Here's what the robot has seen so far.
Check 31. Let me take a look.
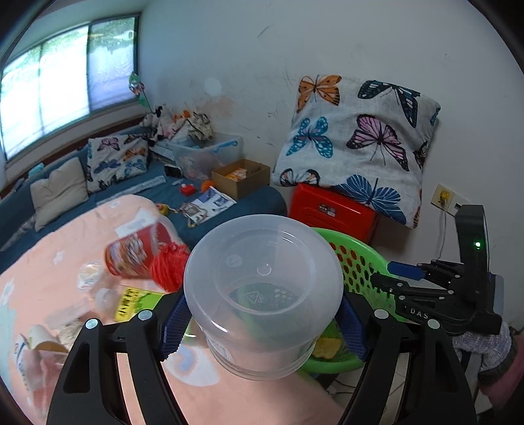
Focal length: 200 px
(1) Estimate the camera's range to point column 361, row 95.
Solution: 487 millimeters
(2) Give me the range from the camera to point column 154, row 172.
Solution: 1389 millimeters
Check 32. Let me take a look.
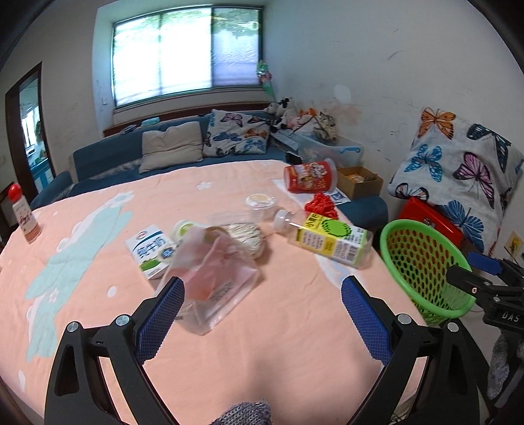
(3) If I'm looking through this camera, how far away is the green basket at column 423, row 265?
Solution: 404 millimeters
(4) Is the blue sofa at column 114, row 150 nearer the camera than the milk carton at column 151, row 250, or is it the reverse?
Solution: the milk carton
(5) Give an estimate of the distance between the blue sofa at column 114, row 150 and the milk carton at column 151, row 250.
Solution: 1946 millimeters
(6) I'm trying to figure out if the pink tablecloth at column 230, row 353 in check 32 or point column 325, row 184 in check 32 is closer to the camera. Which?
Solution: the pink tablecloth at column 230, row 353 in check 32
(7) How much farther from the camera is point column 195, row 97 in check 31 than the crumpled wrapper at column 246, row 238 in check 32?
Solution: 963 millimeters
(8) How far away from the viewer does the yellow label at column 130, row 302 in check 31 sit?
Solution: 193 millimeters
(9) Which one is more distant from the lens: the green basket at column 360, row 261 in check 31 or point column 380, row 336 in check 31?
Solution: the green basket at column 360, row 261 in check 31
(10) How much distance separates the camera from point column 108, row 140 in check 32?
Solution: 1445 millimeters
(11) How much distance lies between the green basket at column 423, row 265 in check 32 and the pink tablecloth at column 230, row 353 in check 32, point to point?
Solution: 517 millimeters
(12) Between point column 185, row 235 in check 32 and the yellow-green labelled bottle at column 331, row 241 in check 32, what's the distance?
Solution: 203 millimeters
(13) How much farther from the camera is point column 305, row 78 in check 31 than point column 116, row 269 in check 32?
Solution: 340 millimeters
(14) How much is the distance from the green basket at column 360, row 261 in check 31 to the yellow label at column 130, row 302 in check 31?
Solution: 391 millimeters
